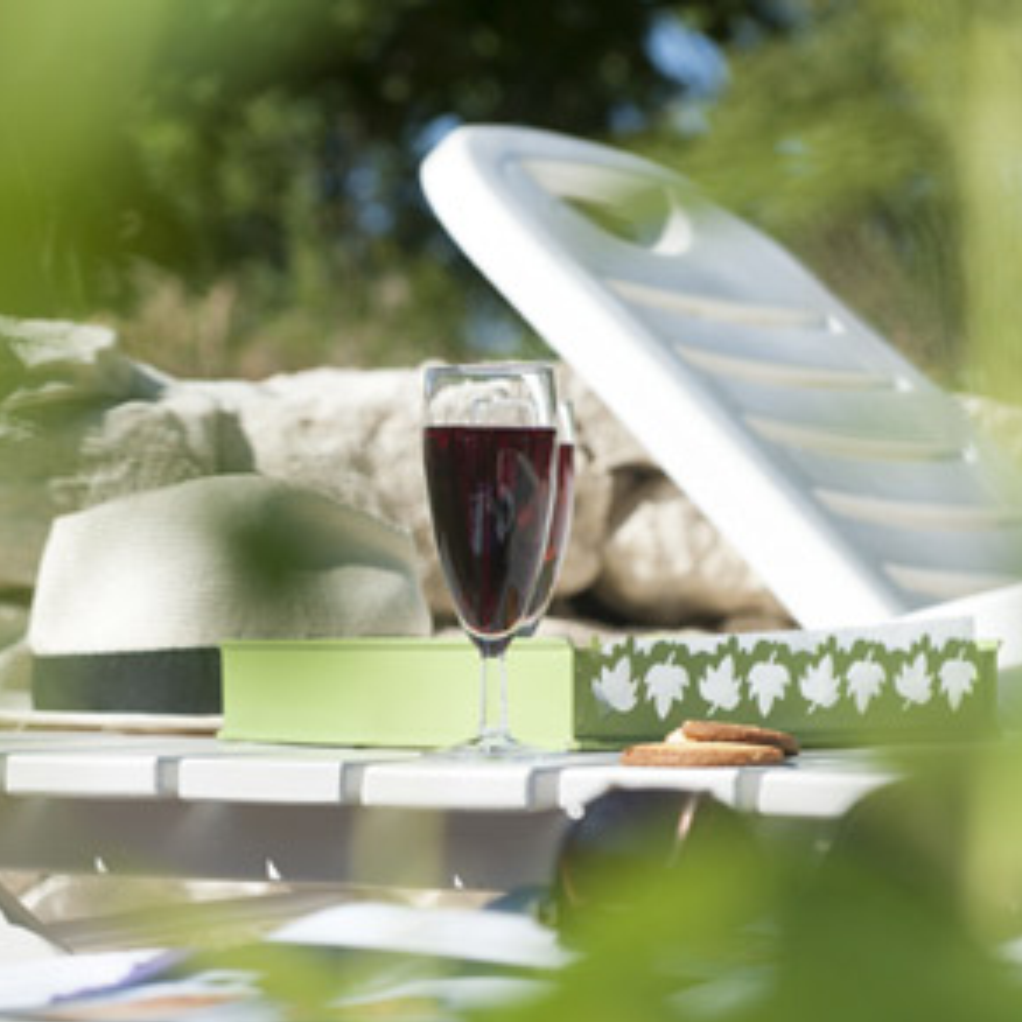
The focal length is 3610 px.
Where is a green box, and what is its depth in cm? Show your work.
Position in the image: (614, 691)
Edge pixels: (229, 691), (992, 684)
Size in the image = √((992 − 229)² + (691 − 684)²) = 763 px
Actual size ≈ 34.8 cm
Distance = focal length × actual size ÷ size in the image = 3610 × 34.8 ÷ 763 = 164.7 cm
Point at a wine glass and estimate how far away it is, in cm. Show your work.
Position in the image: (491, 509)
Edge pixels: (491, 365), (495, 754)
Size in the image = √((495 − 491)² + (754 − 365)²) = 389 px
Actual size ≈ 16.2 cm
Distance = focal length × actual size ÷ size in the image = 3610 × 16.2 ÷ 389 = 150.3 cm
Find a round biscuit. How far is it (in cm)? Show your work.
Position in the image: (701, 754)
Edge pixels: (621, 757), (782, 754)
Size in the image = √((782 − 621)² + (757 − 754)²) = 161 px
Actual size ≈ 6.9 cm
Distance = focal length × actual size ÷ size in the image = 3610 × 6.9 ÷ 161 = 154.7 cm
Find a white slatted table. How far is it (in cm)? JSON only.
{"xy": [323, 810], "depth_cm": 162.8}
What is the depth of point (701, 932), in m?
0.680
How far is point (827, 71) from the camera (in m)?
0.702
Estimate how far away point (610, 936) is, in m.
0.677
